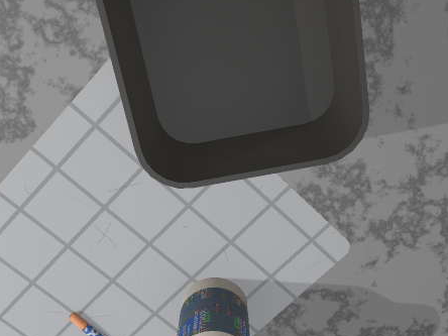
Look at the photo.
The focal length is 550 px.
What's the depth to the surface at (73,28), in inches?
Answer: The surface at (73,28) sits about 14.2 in away.
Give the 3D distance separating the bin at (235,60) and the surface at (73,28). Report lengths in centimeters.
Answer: The distance is about 10.7 cm.
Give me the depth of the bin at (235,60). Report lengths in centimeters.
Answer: Estimated at 36.3 cm.
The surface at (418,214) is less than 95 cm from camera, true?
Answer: yes
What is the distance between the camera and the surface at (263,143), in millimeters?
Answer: Roughly 349 mm.
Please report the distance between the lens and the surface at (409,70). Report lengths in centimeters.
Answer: The surface at (409,70) sits about 36.8 cm away.
